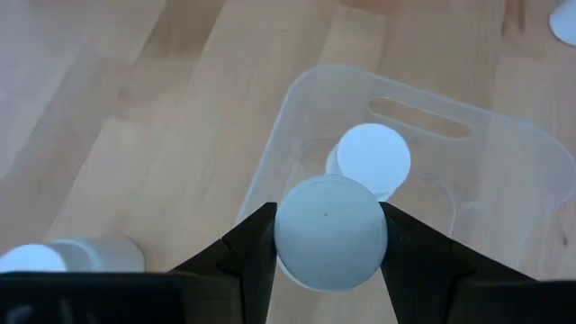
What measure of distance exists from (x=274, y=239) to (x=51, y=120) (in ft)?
0.752

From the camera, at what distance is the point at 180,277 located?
0.039 m

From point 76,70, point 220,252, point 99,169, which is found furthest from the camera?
point 76,70

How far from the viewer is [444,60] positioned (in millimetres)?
245

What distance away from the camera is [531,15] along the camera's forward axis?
260 millimetres

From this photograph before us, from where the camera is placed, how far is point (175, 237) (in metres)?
0.201

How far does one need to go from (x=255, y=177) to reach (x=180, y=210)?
5.7 cm

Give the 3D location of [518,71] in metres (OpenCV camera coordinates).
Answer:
(0.194, -0.080, 0.244)

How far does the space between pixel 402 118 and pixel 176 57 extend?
19.0 cm

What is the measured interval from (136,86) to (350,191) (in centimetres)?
21.1

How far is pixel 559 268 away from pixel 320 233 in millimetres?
216

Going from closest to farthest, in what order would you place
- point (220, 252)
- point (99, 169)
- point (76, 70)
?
point (220, 252), point (99, 169), point (76, 70)

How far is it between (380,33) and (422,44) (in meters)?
0.037

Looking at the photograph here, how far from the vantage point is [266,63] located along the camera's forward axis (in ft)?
0.787

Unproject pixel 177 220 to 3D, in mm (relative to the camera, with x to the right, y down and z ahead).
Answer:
(-79, 38, 204)

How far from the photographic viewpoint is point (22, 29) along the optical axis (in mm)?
242

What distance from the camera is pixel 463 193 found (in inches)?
8.43

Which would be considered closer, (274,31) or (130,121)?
(130,121)

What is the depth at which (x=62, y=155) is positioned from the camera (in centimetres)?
21.5

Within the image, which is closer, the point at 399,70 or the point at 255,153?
the point at 255,153

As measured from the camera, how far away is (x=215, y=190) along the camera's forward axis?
0.692ft

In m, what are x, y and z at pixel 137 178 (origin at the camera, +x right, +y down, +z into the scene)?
(-0.112, 0.010, 0.212)
